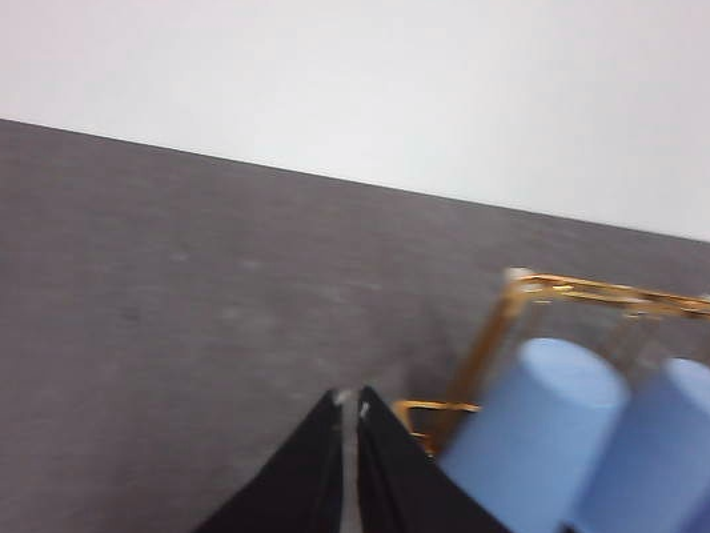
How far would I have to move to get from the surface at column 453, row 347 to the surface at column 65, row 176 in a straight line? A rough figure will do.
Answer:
Somewhere around 0.39 meters.
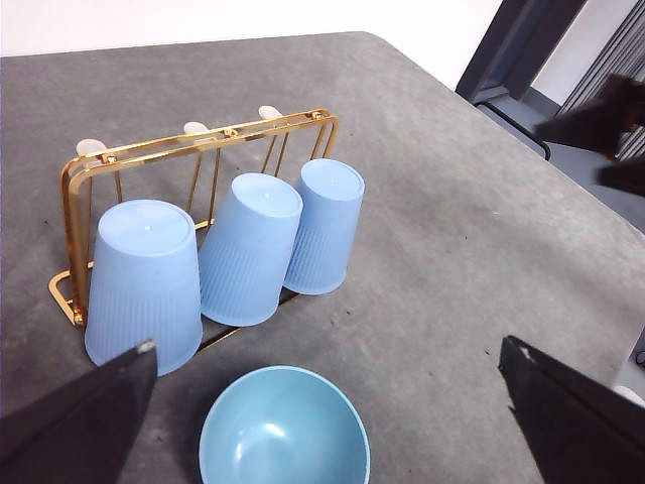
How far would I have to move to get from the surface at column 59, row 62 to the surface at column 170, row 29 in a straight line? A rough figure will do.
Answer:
Somewhere around 0.18 meters.
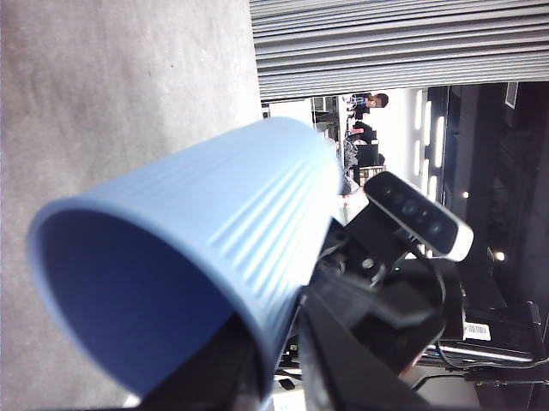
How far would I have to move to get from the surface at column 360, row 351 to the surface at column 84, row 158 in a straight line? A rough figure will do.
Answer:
Somewhere around 0.27 meters.
